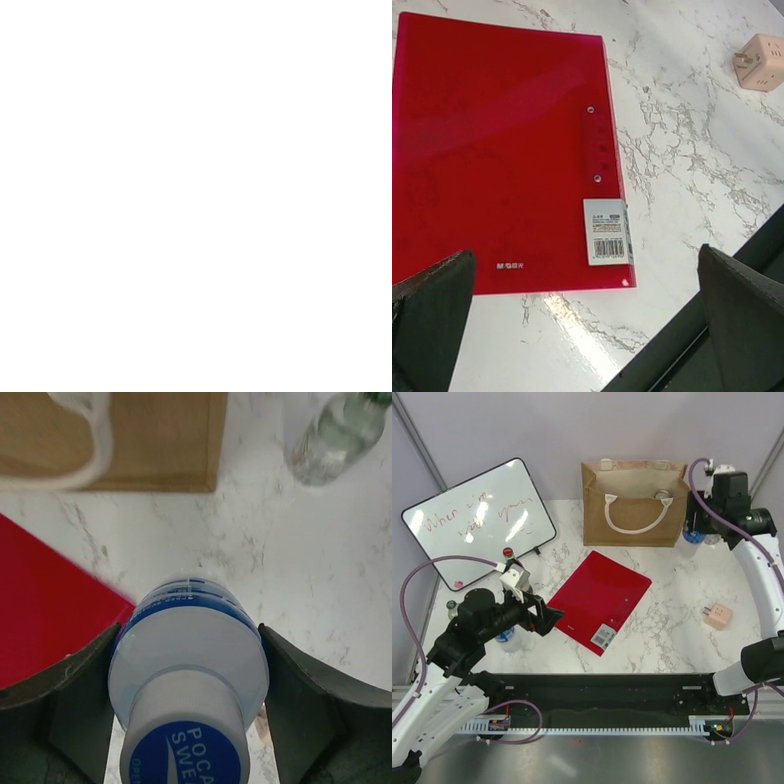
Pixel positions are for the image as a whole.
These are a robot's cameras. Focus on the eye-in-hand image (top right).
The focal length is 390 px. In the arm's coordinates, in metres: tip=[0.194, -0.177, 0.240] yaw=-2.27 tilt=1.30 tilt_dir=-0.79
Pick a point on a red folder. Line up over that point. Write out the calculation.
Red folder: at (500, 148)
Spot straight below the gripper: (511, 325)
Offset right in the picture ≈ -0.027 m
Offset up in the picture ≈ 0.178 m
Picture right, in the arm's axes = (cos(yaw), sin(yaw)) = (cos(-2.27), sin(-2.27)) = (-0.644, -0.765)
Picture up, in the arm's axes = (-sin(yaw), cos(yaw)) = (0.765, -0.644)
Move = offset right × picture right + offset up × picture up = -0.027 × (-0.644, -0.765) + 0.178 × (0.765, -0.644) = (0.154, -0.094) m
New position = tip + move = (0.194, -0.177) + (0.154, -0.094) = (0.348, -0.271) m
Length of the move = √(0.154² + (-0.094)²) = 0.180 m
Already lined up (within 0.02 m)? 0.180 ≥ 0.02, so no
